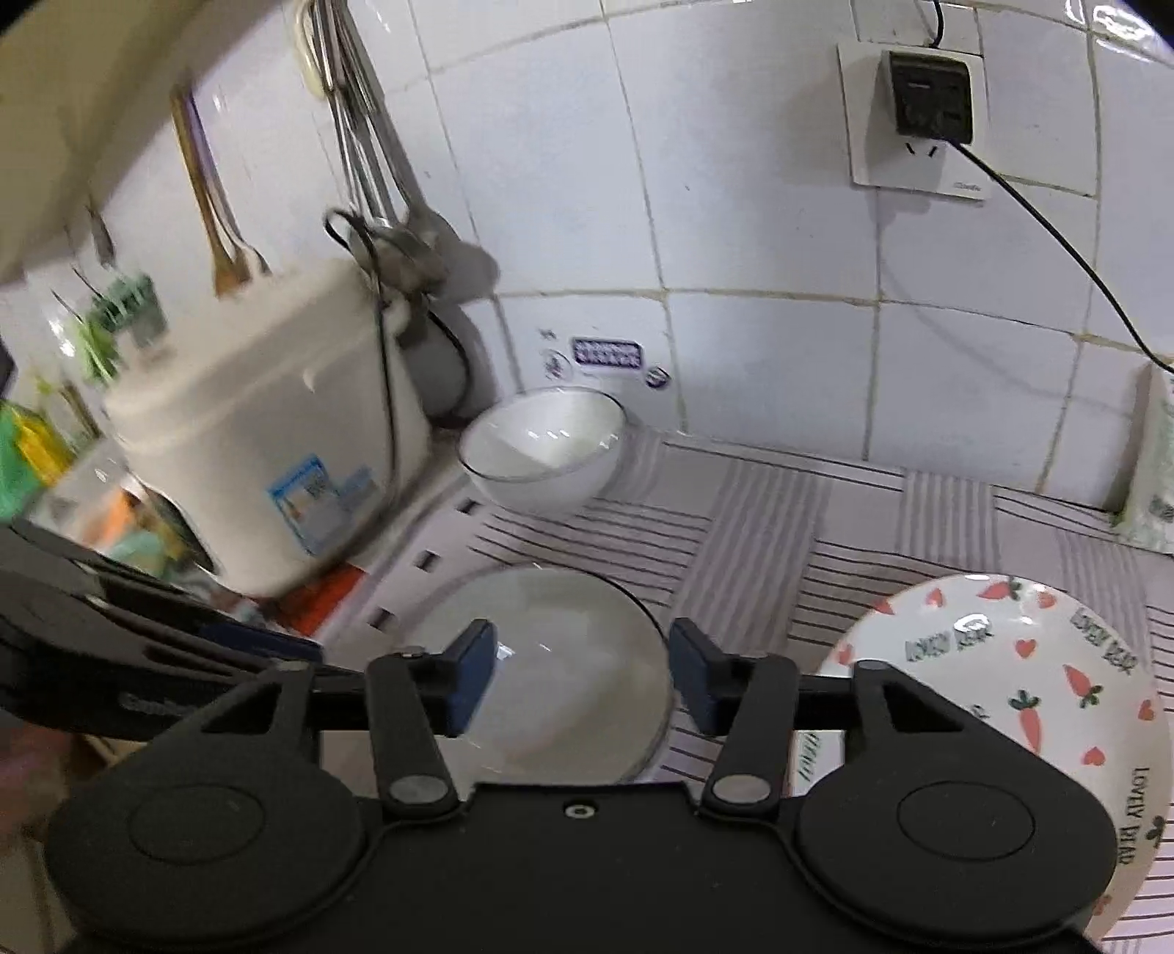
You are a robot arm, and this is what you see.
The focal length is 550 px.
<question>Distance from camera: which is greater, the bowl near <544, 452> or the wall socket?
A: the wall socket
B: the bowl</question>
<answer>B</answer>
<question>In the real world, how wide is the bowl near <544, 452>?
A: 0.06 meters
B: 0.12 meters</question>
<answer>B</answer>
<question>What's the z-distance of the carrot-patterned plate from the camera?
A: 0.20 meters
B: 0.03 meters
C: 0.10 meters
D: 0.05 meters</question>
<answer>A</answer>
